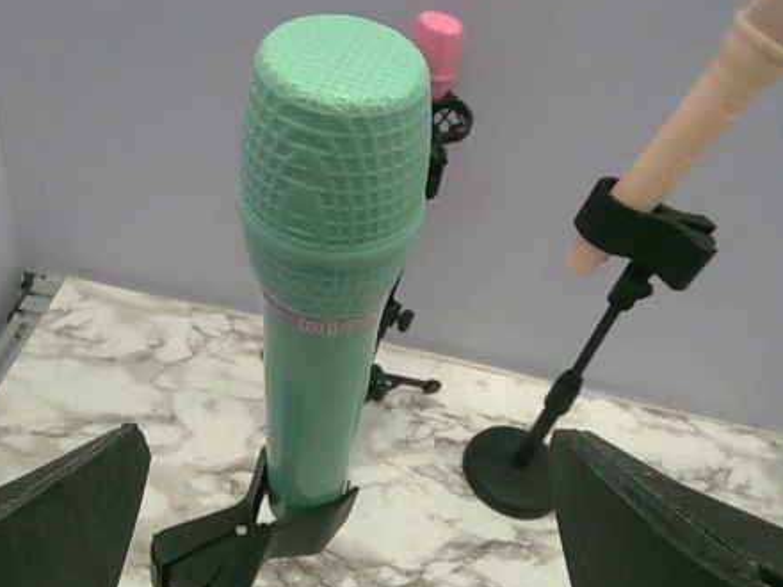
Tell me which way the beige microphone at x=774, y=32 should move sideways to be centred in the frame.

Left.

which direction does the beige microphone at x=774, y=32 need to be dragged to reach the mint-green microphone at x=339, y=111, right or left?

Left.

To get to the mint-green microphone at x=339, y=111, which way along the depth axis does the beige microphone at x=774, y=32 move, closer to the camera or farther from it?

Closer.

